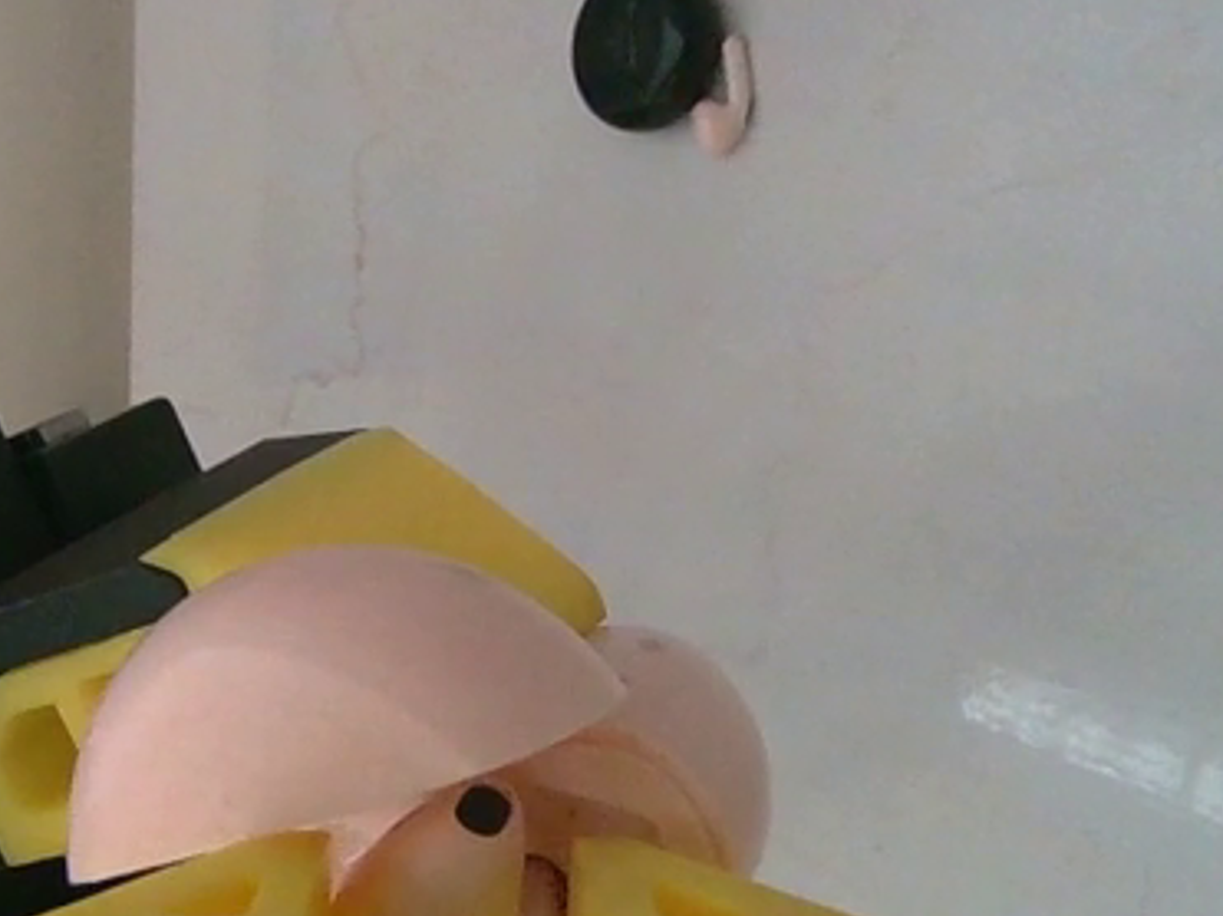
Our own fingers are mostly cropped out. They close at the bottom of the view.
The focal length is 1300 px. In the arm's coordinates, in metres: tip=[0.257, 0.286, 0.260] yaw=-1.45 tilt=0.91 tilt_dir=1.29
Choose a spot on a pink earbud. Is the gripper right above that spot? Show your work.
Pink earbud: pixel (466, 911)
Where the gripper would land: (460, 896)
Gap right in the image ~ 0.008 m
Gap up in the image ~ 0.004 m
Image right, in the arm's axes = (cos(yaw), sin(yaw)) = (cos(-1.45), sin(-1.45)) = (0.121, -0.993)
Image up, in the arm's axes = (-sin(yaw), cos(yaw)) = (0.993, 0.121)
Move = gap right * image right + gap up * image up = 0.008 * (0.121, -0.993) + 0.004 * (0.993, 0.121) = (0.005, -0.007) m
New position = tip + move = (0.257, 0.286) + (0.005, -0.007) = (0.262, 0.279) m
Length of the move = sqrt(0.005**2 + (-0.007)**2) = 0.009 m
Lined up (within 0.02 m)? 0.009 < 0.02, so yes
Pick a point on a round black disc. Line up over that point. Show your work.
Round black disc: pixel (647, 44)
Where the gripper would land: (460, 896)
Gap right in the image ~ -0.187 m (as if seen from straight overhead; perspective puts the point's pixel right of the landing spot)
Gap up in the image ~ 0.102 m
Image right, in the arm's axes = (cos(yaw), sin(yaw)) = (cos(-1.45), sin(-1.45)) = (0.121, -0.993)
Image up, in the arm's axes = (-sin(yaw), cos(yaw)) = (0.993, 0.121)
Move = gap right * image right + gap up * image up = -0.187 * (0.121, -0.993) + 0.102 * (0.993, 0.121) = (0.079, 0.198) m
New position = tip + move = (0.257, 0.286) + (0.079, 0.198) = (0.336, 0.484) m
Length of the move = sqrt(0.079**2 + 0.198**2) = 0.213 m
Lined up before the move (within 0.02 m)? 0.213 >= 0.02, so no
